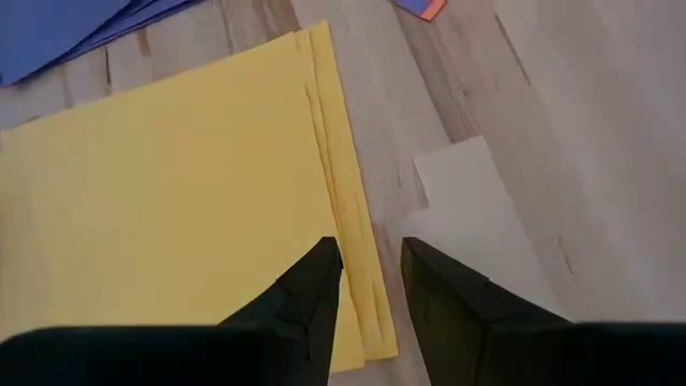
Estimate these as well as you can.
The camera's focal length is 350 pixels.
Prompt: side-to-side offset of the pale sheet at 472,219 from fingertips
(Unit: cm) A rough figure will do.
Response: 7cm right

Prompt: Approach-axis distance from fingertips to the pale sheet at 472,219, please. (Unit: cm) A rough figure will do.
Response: 9cm

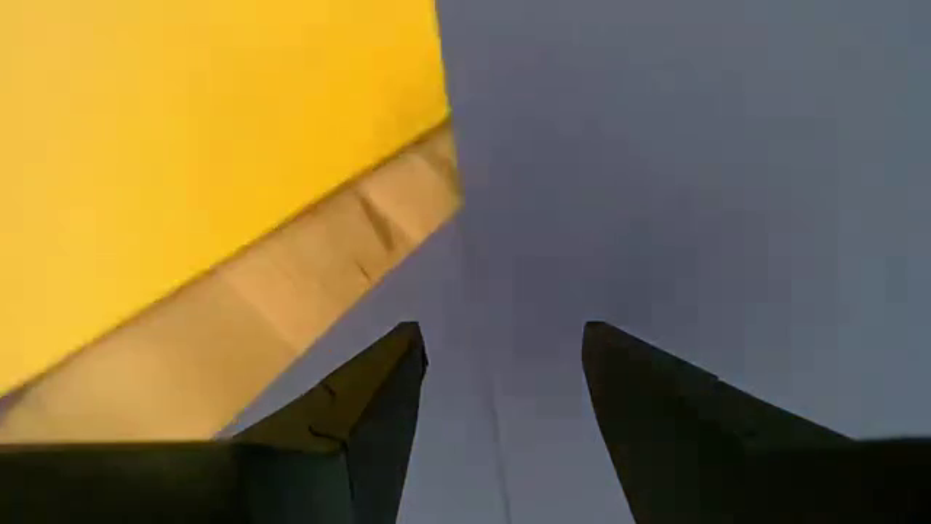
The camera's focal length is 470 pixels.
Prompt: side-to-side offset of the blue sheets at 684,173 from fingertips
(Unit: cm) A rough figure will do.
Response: 4cm right

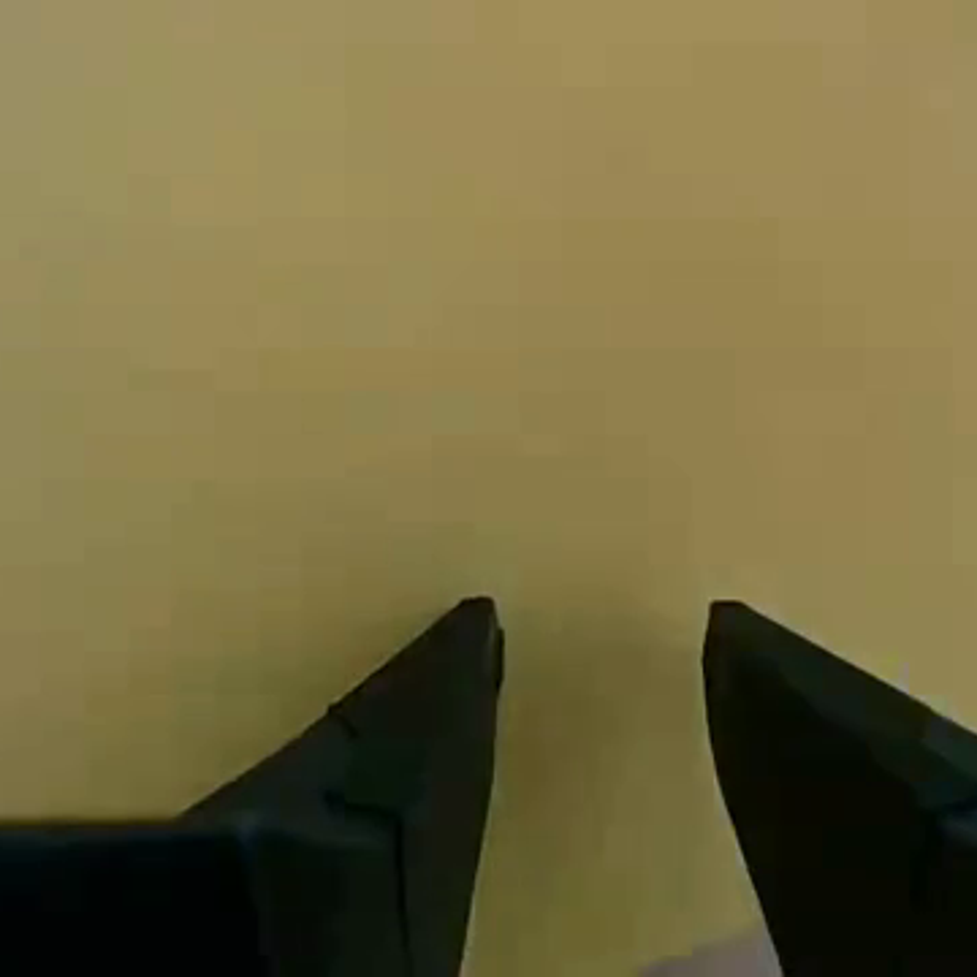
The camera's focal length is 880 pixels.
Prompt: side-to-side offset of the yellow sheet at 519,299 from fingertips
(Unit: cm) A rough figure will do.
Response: 1cm left

